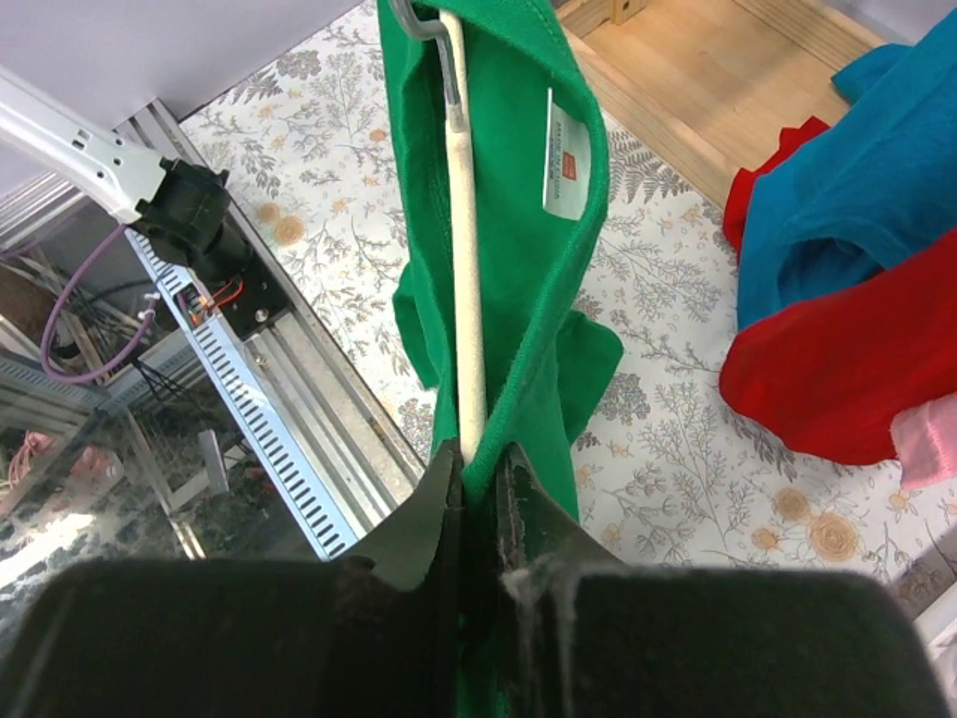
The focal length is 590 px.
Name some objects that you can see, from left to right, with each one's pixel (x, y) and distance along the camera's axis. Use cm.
- wooden box: [711, 87], 67.3 cm
- red cloth: [830, 374], 35.3 cm
- blue cloth: [872, 192], 31.0 cm
- pink cloth: [924, 437], 29.0 cm

